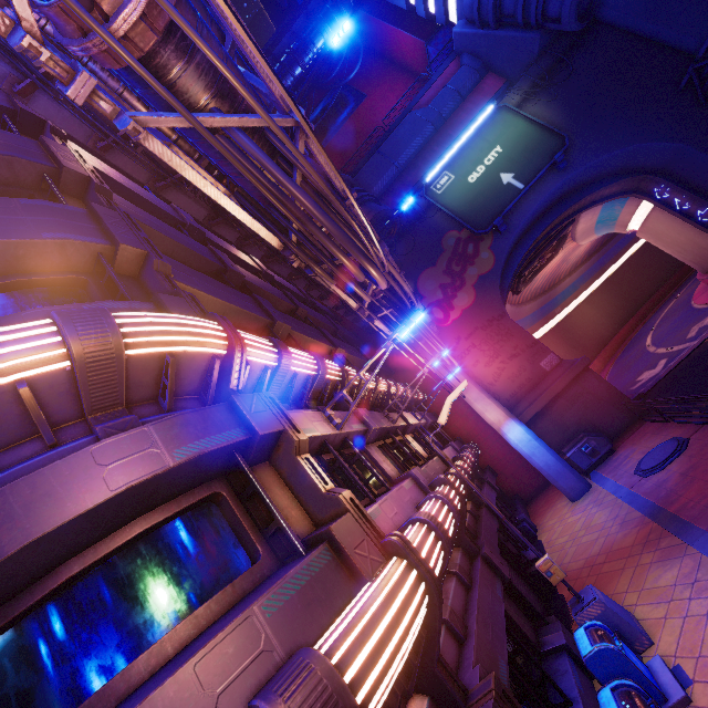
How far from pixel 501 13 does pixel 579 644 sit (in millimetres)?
32547

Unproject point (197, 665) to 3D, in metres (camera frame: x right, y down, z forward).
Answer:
(-1.32, 2.63, 2.99)

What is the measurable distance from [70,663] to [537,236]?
28.2 m

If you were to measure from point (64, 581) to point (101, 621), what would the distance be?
540 millimetres

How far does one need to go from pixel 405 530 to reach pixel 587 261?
196 feet

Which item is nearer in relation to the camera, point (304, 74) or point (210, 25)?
point (210, 25)

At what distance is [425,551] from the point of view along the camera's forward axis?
16.5ft

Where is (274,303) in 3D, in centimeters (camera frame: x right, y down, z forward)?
(-354, -225, 1585)

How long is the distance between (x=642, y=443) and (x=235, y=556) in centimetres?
1786

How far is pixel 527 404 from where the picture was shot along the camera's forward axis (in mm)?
20328

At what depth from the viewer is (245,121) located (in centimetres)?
541

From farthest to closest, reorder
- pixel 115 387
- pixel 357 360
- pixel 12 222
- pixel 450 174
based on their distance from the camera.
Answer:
1. pixel 450 174
2. pixel 357 360
3. pixel 12 222
4. pixel 115 387

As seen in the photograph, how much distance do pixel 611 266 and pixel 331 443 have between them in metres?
64.5

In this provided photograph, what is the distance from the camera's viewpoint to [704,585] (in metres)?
7.13

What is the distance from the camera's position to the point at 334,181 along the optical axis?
7.79 m

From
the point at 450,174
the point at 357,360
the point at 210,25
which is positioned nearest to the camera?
the point at 210,25

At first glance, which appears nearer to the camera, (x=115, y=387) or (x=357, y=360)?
(x=115, y=387)

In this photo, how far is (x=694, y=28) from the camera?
19.6 metres

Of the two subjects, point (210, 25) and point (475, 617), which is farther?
point (210, 25)

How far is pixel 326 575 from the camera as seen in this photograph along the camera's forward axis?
3.96m

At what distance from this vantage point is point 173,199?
1014cm

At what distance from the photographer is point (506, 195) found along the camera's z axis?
878 inches

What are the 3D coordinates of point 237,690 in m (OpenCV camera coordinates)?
(-0.97, 2.81, 2.95)
